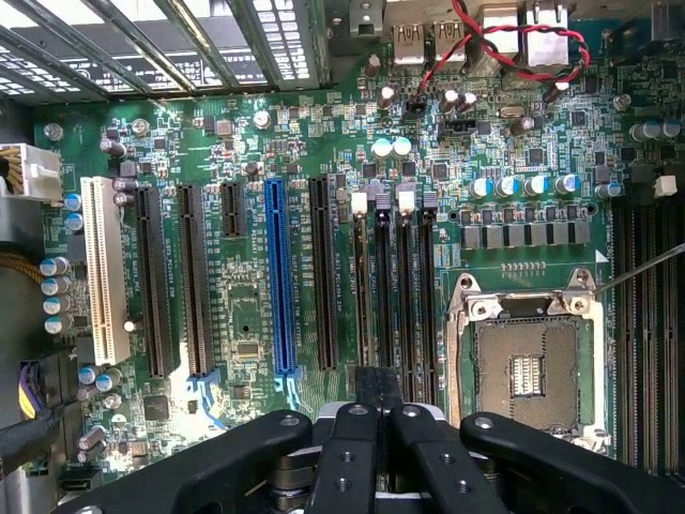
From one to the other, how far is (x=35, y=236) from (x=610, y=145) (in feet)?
0.928

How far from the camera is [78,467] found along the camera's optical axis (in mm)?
211

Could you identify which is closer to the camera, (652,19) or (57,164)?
(652,19)

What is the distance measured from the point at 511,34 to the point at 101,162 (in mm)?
195

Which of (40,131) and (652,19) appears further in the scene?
(40,131)

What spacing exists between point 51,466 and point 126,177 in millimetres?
138

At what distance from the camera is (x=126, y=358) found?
0.209 metres

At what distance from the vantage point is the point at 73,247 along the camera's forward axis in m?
0.203

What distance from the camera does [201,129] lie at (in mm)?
203

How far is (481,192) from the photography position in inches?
7.75

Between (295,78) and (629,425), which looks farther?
(629,425)

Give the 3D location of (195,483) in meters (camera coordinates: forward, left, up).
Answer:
(0.080, 0.028, -0.043)

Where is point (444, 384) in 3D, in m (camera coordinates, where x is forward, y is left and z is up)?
(0.206, -0.051, -0.060)

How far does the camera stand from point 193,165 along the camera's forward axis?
204mm

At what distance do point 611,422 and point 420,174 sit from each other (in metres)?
0.157

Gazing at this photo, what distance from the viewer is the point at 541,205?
0.203 m

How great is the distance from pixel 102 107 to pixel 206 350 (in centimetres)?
12.8

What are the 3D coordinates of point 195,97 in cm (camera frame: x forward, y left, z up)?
(20.2, 7.1, 7.9)

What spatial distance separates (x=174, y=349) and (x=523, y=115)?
0.671ft

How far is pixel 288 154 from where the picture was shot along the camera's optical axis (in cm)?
20.3

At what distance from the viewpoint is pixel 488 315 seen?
20.2 centimetres
